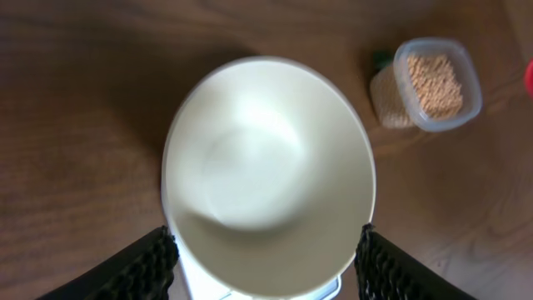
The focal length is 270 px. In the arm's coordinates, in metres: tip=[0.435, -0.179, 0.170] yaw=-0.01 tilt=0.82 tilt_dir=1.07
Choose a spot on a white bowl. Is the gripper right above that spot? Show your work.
White bowl: at (269, 180)
Going straight down, the gripper lands at: (197, 232)
Gap right in the picture ≈ 0.070 m
Gap up in the picture ≈ 0.044 m
Picture right, in the arm's axes = (cos(yaw), sin(yaw)) = (cos(-0.01), sin(-0.01)) = (1.000, -0.010)
Picture up, in the arm's axes = (-sin(yaw), cos(yaw)) = (0.010, 1.000)
Move = gap right · picture right + gap up · picture up = 0.070 · (1.000, -0.010) + 0.044 · (0.010, 1.000) = (0.070, 0.043) m
Goal = tip + move = (0.435, -0.179) + (0.070, 0.043) = (0.505, -0.136) m
Length of the move = √(0.070² + 0.043²) = 0.082 m
Lined up (within 0.02 m)? 0.082 ≥ 0.02, so no
